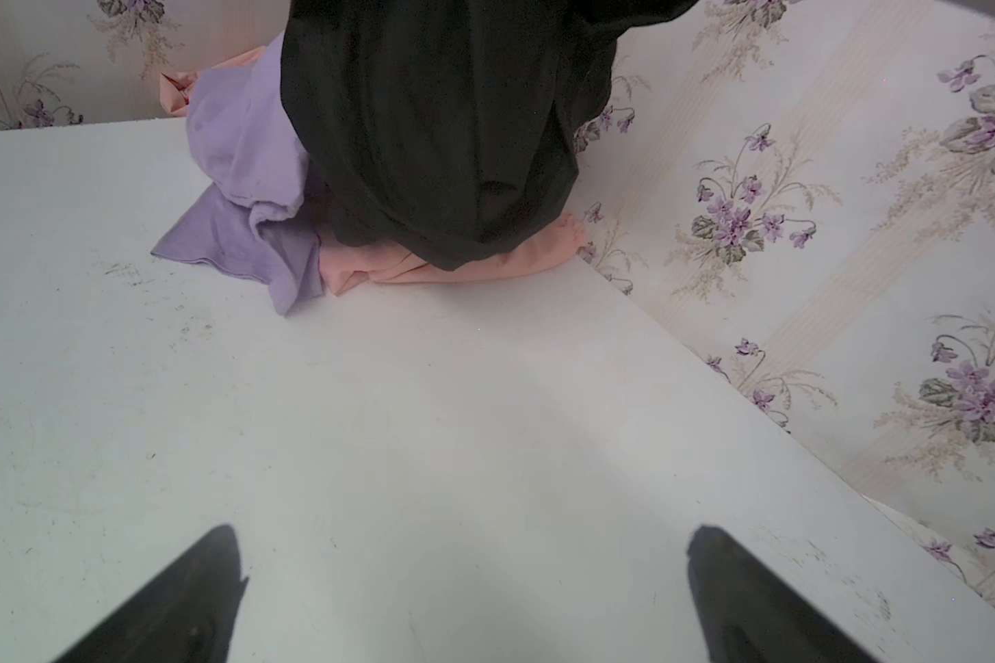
Prompt: what side of the gripper is the salmon-pink garment at <381, 263> on, horizontally speaking, in this image?
Response: left

Prompt: Can you say whether moving the gripper left would take it away from the lilac garment at <267, 174>? Answer yes or no.
Response: No.

Prompt: Would the fingertips overshoot the level of the lilac garment at <267, 174> were the gripper moved 20 in forward along its axis? Answer yes or no.
Response: Yes.

Prompt: Can you tell me whether moving the gripper 20 in forward would bring its fingertips beyond the salmon-pink garment at <381, 263>? Answer yes or no.
Response: Yes.

